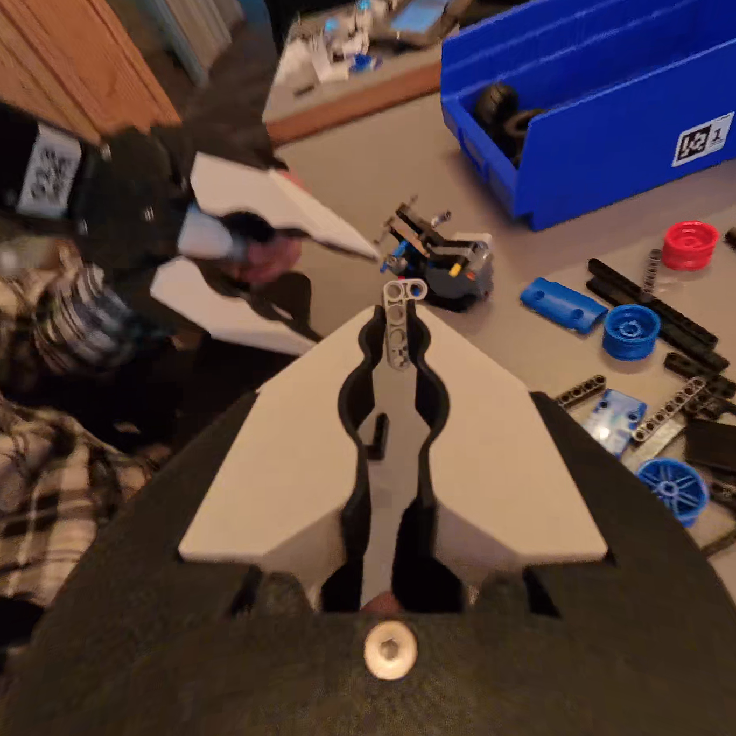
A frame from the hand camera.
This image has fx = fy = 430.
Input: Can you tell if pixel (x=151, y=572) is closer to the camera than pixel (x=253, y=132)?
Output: yep
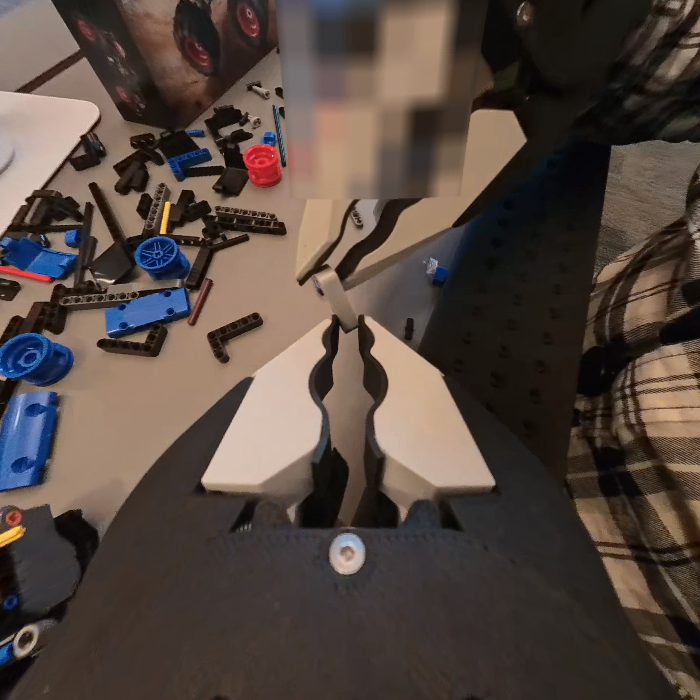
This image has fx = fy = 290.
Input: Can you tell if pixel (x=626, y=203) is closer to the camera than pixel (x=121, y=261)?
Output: nope
